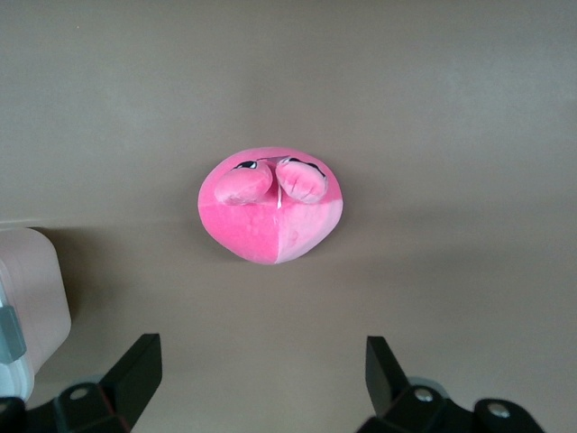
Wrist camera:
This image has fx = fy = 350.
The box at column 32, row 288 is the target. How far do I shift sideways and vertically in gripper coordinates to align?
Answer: The alignment correction needed for the box at column 32, row 288 in the end effector's frame is 31.9 cm to the left and 6.3 cm down.
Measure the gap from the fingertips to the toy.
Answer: Distance is 22.3 cm.
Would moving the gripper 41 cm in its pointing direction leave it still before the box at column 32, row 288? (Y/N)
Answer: N
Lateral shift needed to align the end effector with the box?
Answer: 31.9 cm to the left to line up with the box.
